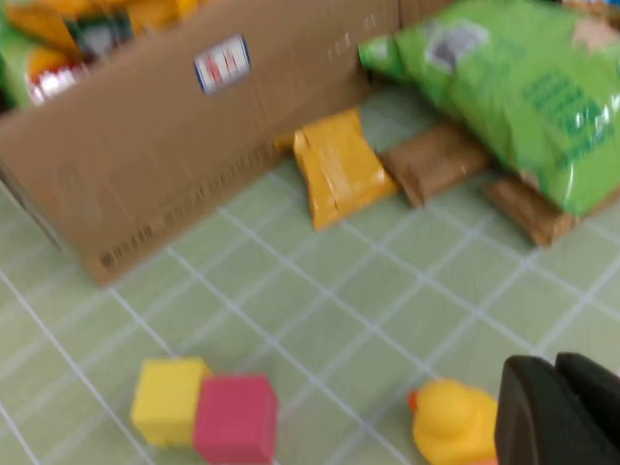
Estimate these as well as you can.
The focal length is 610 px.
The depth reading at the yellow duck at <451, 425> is 28 centimetres.
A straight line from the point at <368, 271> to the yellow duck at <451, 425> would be 14 centimetres long.
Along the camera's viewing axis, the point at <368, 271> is 40 centimetres out.
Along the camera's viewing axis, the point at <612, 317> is 35 centimetres out.
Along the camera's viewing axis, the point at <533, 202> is 38 centimetres out.
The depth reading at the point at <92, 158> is 36 centimetres.
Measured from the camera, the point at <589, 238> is 39 centimetres away.
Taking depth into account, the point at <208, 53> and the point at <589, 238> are 26 centimetres apart.
